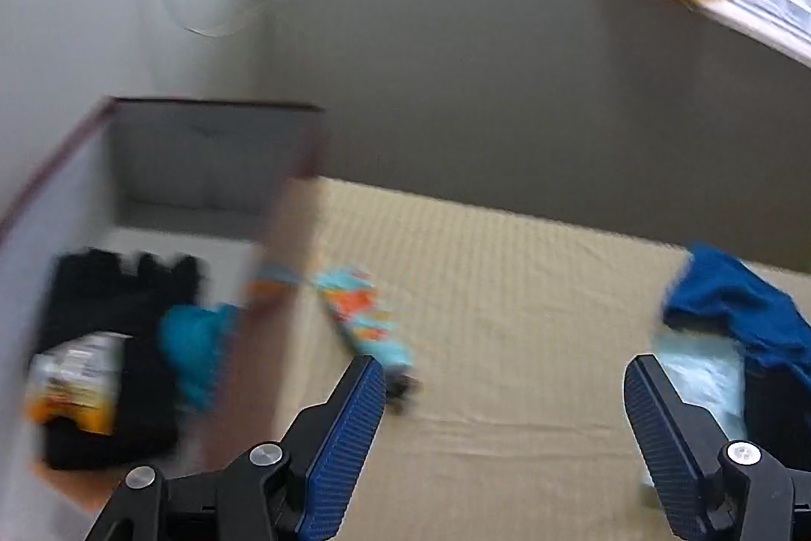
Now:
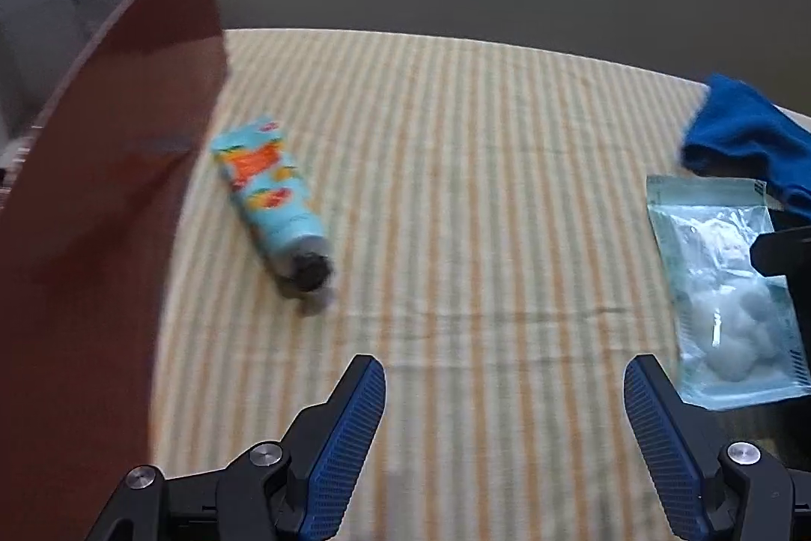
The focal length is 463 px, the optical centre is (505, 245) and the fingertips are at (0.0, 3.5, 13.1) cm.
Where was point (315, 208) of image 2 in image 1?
[404, 344]
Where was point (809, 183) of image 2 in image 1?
[765, 331]
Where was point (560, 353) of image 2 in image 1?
[565, 452]
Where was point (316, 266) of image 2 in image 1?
[406, 384]
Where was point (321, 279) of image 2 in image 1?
[407, 393]
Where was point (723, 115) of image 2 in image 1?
[699, 280]
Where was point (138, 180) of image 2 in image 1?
[259, 298]
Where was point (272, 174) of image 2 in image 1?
[370, 314]
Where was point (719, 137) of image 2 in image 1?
[692, 299]
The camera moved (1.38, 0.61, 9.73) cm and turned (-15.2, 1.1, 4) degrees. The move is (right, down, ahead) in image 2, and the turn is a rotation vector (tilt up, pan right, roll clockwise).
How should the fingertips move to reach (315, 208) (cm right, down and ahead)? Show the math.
Same point in image 1: (404, 344)
Lens distortion: too large to triangulate
Estimated depth: about 19.7 cm
Right of the camera: about -8.6 cm
Down from the camera: about -1.7 cm
From the fingertips = (right, down, depth) - fingertips = (-8.6, -1.7, 19.7) - (0.0, 3.5, 13.1) = (-8.6, -5.2, 6.6) cm
Between the fingers? no
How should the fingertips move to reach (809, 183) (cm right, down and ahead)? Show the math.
Same point in image 1: (765, 331)
Lens distortion: too large to triangulate
Estimated depth: about 26.6 cm
Right of the camera: about 20.9 cm
Down from the camera: about -4.2 cm
From the fingertips = (right, down, depth) - fingertips = (20.9, -4.2, 26.6) - (0.0, 3.5, 13.1) = (20.9, -7.7, 13.5) cm
Between the fingers? no
